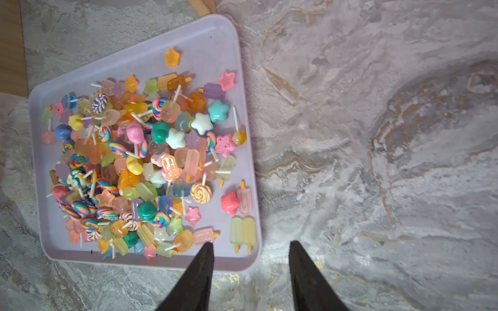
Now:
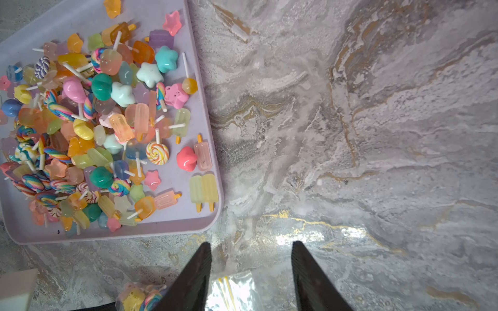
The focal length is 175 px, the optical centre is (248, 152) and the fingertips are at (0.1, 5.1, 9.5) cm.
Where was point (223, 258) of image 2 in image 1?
[255, 299]
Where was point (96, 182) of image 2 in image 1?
[143, 216]
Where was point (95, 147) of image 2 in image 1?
[143, 182]
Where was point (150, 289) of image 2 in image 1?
out of view
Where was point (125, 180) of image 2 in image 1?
[167, 215]
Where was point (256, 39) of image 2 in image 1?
[303, 104]
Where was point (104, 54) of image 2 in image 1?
[166, 105]
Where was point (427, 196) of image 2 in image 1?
[461, 266]
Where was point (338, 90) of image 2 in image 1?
[378, 159]
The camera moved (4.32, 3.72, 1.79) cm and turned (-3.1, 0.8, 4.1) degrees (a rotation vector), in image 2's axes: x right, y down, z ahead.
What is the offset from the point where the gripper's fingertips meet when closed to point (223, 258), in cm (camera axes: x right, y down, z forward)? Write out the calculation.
Same point in image 1: (255, 299)
Lens distortion: small
With the camera's turn undone = (255, 299) rotated by (3.1, -0.8, -4.1) degrees = (262, 283)
Parallax in x = 262 − 223 = 39 px
Pixels from centre = 262 − 248 = 14 px
Depth = (focal length × move right − pixels from centre × move ahead) ÷ parallax = (175 × 4.32 − 14 × 1.79) ÷ 39 = (756 − 25.06) ÷ 39 = 730.94 ÷ 39 = 18.7 cm
Right of the camera ≈ -2.7 cm
Down from the camera ≈ 10.5 cm
From the fingertips = (right, down, depth) − fingertips = (-2.7, 10.5, 18.7) − (0.1, 5.1, 9.5) = (-2.8, 5.4, 9.2) cm
If I closed now, would that point be between the fingertips? no
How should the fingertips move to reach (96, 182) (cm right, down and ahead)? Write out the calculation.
Same point in image 1: (143, 216)
Lens distortion: small
With the camera's turn undone = (143, 216) rotated by (3.1, -0.8, -4.1) degrees = (146, 213)
Parallax in x = 146 − 96 = 50 px
Pixels from centre = 146 − 248 = -102 px
Depth = (focal length × move right − pixels from centre × move ahead) ÷ parallax = (175 × 4.32 − (-102) × 1.79) ÷ 50 = (756 − (-182.58)) ÷ 50 = 938.58 ÷ 50 = 18.8 cm
Right of the camera ≈ -16.4 cm
Down from the camera ≈ 3.0 cm
From the fingertips = (right, down, depth) − fingertips = (-16.4, 3.0, 18.8) − (0.1, 5.1, 9.5) = (-16.5, -2.1, 9.3) cm
If I closed now, would that point be between the fingertips? no
